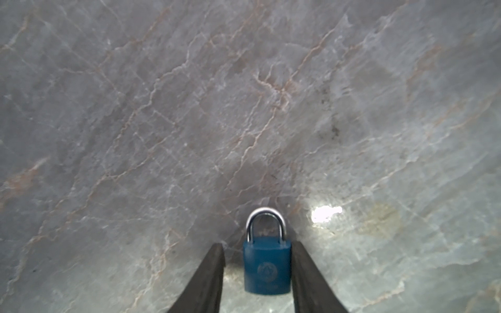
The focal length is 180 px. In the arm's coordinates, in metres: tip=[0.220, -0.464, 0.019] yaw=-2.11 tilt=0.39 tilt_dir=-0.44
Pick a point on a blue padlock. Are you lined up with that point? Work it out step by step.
Blue padlock: pixel (267, 266)
Spot straight below the gripper: (252, 255)
Gap right in the image ≈ 0.007 m
Gap up in the image ≈ 0.000 m
Image right, in the arm's axes = (cos(yaw), sin(yaw)) = (cos(-2.11), sin(-2.11)) = (-0.513, -0.858)
Image up, in the arm's axes = (-sin(yaw), cos(yaw)) = (0.858, -0.513)
Move = gap right · image right + gap up · image up = 0.007 · (-0.513, -0.858) + 0.000 · (0.858, -0.513) = (-0.004, -0.006) m
New position = tip + move = (0.220, -0.464) + (-0.004, -0.006) = (0.216, -0.470) m
Length of the move = √((-0.004)² + (-0.006)²) = 0.007 m
Lined up (within 0.02 m)? 0.007 < 0.02, so yes
